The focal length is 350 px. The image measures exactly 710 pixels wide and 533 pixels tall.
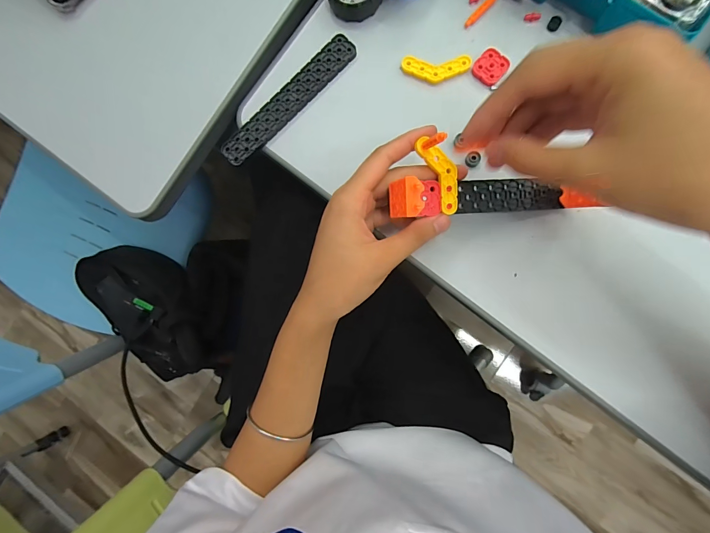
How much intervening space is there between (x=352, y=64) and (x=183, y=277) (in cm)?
44.1

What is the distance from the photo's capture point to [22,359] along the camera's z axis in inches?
19.25

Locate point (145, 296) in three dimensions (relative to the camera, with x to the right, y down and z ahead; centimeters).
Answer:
(-34.0, 4.8, 56.0)

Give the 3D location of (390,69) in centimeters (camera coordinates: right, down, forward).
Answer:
(3.1, -17.4, 30.6)

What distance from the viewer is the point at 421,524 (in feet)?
0.793

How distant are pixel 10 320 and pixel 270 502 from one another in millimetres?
1264

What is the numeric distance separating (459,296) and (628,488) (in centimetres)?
93.8

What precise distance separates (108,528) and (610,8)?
66.7 centimetres

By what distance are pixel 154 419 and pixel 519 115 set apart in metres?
1.130

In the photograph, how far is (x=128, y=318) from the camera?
56.6cm

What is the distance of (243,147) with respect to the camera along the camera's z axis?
31.4 centimetres

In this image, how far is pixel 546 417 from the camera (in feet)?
2.842

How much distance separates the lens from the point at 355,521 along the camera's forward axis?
0.237m

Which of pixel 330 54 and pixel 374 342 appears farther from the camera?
pixel 374 342

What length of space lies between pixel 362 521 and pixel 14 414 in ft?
4.073

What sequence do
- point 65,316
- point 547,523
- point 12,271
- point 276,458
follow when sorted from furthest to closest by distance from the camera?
1. point 65,316
2. point 12,271
3. point 276,458
4. point 547,523

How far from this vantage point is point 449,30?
30.3 centimetres

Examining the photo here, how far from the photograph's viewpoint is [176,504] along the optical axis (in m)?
0.290

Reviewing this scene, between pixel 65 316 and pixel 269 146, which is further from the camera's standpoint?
pixel 65 316

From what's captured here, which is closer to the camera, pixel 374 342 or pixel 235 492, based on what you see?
pixel 235 492

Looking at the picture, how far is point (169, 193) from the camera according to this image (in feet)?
1.085

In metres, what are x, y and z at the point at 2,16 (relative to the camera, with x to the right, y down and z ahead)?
(-0.393, -0.278, 0.385)

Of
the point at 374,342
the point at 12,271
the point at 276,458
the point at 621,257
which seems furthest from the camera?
the point at 12,271
